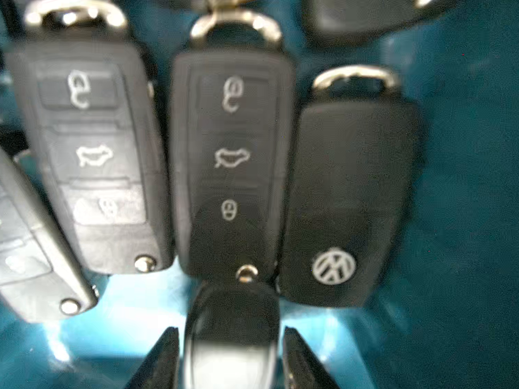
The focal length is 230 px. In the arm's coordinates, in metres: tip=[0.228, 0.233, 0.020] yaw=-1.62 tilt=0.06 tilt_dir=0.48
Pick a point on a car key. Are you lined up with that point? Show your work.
Car key: at (232, 342)
Going straight down, the gripper lands at: (235, 337)
Error right in the image ≈ -0.001 m
Error up in the image ≈ 0.015 m, ignoring height (the point only appears below the landing spot because of the viewpoint)
Image right, in the arm's axes = (cos(yaw), sin(yaw)) = (cos(-1.62), sin(-1.62)) = (-0.049, -0.999)
Image up, in the arm's axes = (-sin(yaw), cos(yaw)) = (0.999, -0.049)
Move = error right × image right + error up × image up = -0.001 × (-0.049, -0.999) + 0.015 × (0.999, -0.049) = (0.015, 0.000) m
Goal = tip + move = (0.228, 0.233) + (0.015, 0.000) = (0.243, 0.233) m
Distance to move = √(0.015² + 0.000²) = 0.015 m
Lined up (within 0.02 m)? 0.015 < 0.02, so yes
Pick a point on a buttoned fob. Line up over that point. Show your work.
Buttoned fob: at (231, 159)
Going straight down, the gripper lands at: (235, 337)
Error right in the image ≈ -0.001 m
Error up in the image ≈ 0.071 m
Image right, in the arm's axes = (cos(yaw), sin(yaw)) = (cos(-1.62), sin(-1.62)) = (-0.049, -0.999)
Image up, in the arm's axes = (-sin(yaw), cos(yaw)) = (0.999, -0.049)
Move = error right × image right + error up × image up = -0.001 × (-0.049, -0.999) + 0.071 × (0.999, -0.049) = (0.071, -0.002) m
Goal = tip + move = (0.228, 0.233) + (0.071, -0.002) = (0.299, 0.231) m
Distance to move = √(0.071² + (-0.002)²) = 0.071 m
Already lined up (within 0.02 m)? 0.071 ≥ 0.02, so no
